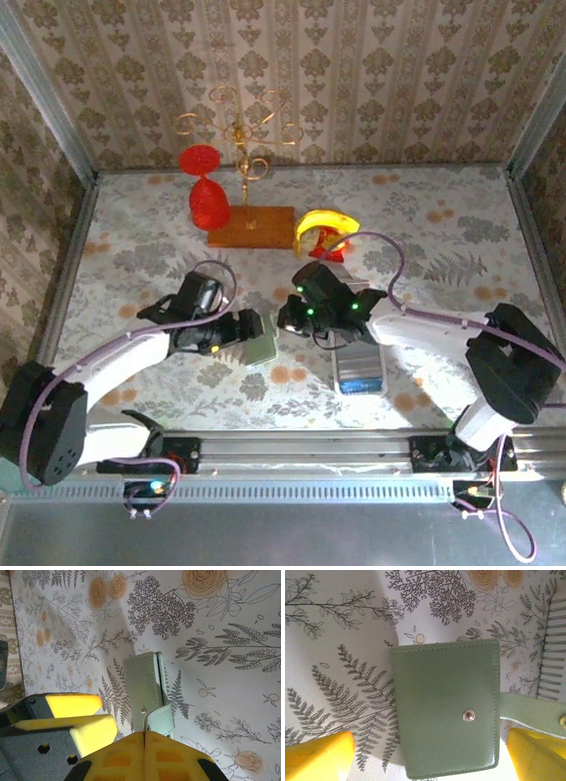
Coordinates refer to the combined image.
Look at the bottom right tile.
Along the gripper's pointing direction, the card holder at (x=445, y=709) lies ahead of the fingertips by 29 millimeters.
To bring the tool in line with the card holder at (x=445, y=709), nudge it right.
